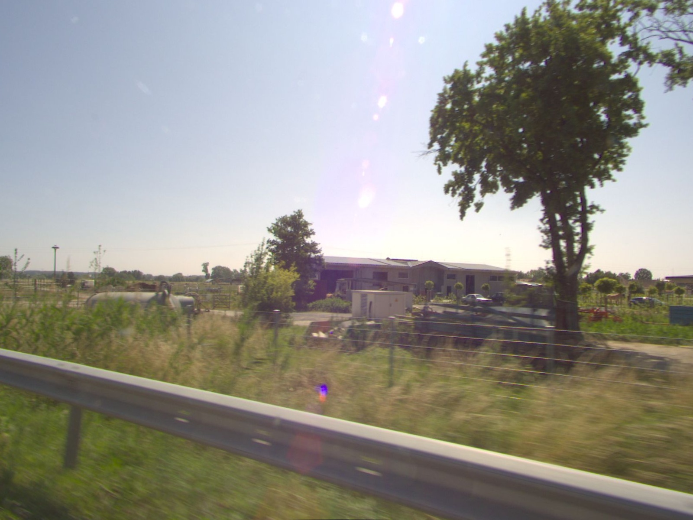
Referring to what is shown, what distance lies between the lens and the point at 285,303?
23537mm

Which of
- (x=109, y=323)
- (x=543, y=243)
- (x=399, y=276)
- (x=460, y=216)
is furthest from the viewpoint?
(x=399, y=276)

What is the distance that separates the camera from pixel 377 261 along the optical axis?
75.9 meters

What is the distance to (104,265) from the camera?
18.9 m

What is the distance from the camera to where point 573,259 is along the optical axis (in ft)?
66.5

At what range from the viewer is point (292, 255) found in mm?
39740

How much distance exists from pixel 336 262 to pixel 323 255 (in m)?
26.8

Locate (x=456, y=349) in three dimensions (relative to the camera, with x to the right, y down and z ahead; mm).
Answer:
(3588, 2810, 13812)

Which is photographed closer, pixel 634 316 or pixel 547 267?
pixel 547 267

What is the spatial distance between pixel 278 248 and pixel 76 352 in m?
31.5

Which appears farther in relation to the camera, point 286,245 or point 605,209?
point 286,245

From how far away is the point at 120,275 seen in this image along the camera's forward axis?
222ft

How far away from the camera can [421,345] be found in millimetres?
14693

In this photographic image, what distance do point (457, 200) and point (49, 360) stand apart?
22.6 meters

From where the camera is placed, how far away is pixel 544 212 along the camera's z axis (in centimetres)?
1962

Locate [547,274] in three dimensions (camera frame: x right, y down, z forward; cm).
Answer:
(1006, 67, 2141)

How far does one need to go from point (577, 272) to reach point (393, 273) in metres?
51.1

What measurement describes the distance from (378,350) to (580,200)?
42.2 ft

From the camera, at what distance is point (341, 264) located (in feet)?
218

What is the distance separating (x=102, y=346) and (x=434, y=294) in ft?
191

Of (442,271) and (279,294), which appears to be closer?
(279,294)

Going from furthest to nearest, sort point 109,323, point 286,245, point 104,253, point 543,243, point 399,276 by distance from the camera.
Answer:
point 399,276 > point 286,245 > point 543,243 > point 104,253 > point 109,323

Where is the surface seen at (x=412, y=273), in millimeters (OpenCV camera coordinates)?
(11610, 2351, 74974)
